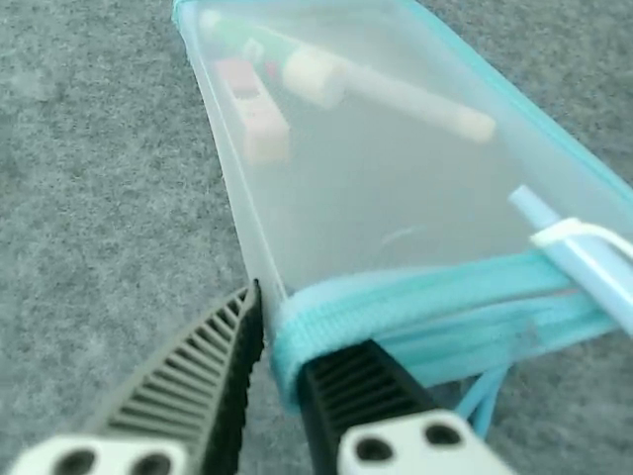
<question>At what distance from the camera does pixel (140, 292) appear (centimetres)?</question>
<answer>19</answer>
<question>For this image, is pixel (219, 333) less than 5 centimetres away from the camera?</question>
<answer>no</answer>
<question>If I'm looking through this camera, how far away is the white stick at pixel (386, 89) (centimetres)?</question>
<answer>22</answer>
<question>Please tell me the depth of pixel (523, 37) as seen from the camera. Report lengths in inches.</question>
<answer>9</answer>
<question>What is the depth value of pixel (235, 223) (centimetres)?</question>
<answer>20</answer>
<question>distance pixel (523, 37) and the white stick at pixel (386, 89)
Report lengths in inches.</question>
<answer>3</answer>
